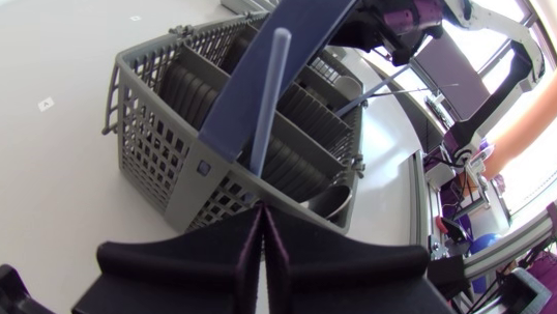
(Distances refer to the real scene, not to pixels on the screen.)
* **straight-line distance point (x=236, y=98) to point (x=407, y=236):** 40.0 cm.
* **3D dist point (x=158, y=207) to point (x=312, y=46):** 16.5 cm.
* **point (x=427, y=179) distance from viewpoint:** 44.4 cm.
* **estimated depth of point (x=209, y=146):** 10.7 cm.
